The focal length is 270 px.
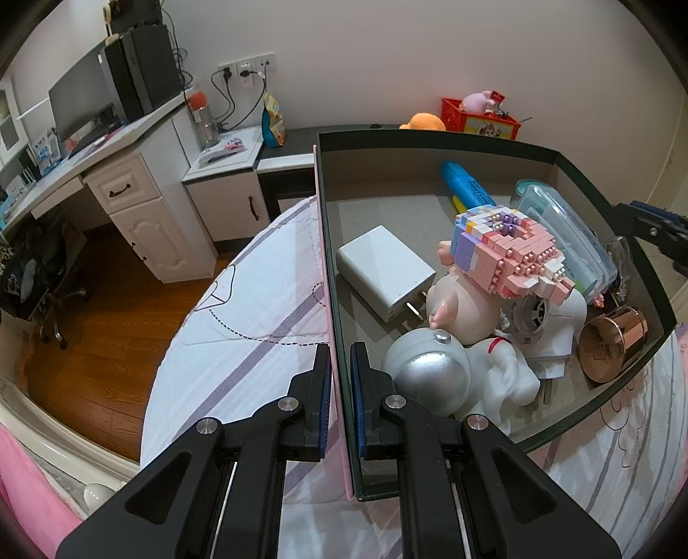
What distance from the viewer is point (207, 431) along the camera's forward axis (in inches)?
2.38

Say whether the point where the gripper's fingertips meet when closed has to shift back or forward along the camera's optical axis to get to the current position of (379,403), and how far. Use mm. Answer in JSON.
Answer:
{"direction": "back", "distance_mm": 53}

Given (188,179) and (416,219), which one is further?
(188,179)

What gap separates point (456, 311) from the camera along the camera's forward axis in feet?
0.356

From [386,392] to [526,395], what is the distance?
0.059m

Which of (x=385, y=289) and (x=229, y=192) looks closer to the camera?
(x=385, y=289)

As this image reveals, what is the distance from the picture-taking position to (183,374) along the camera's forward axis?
137 mm

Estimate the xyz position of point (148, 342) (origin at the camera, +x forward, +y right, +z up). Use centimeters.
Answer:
(91.8, -81.7, -25.9)

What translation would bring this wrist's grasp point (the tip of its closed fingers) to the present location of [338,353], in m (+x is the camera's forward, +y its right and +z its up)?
(-0.036, 0.001, 0.009)

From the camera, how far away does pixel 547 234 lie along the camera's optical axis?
0.310 ft

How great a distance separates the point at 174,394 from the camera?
12.9 cm

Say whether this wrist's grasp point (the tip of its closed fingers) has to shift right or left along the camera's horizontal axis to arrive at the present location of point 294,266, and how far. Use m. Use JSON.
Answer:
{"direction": "left", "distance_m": 0.029}

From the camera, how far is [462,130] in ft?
2.891

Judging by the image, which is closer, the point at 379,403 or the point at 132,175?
the point at 379,403

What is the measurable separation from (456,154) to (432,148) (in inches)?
1.02

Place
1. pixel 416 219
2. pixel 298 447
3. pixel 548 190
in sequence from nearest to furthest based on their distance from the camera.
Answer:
pixel 298 447 < pixel 548 190 < pixel 416 219

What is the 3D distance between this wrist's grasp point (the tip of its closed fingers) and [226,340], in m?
0.070

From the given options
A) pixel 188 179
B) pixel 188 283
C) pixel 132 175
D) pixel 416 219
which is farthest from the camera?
pixel 188 283

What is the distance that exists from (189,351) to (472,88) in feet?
4.604

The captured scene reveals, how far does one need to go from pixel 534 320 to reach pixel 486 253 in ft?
0.151

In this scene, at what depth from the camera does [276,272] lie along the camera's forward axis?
0.180 metres

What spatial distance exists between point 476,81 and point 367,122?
0.589 meters

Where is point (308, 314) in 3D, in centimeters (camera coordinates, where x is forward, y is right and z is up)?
(16.0, -1.8, -1.9)

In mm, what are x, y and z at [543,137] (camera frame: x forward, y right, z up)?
(1016, 1203, 848)

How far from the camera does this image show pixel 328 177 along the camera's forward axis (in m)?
0.218

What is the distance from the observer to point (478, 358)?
9.6 centimetres

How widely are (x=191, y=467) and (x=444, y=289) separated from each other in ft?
0.384
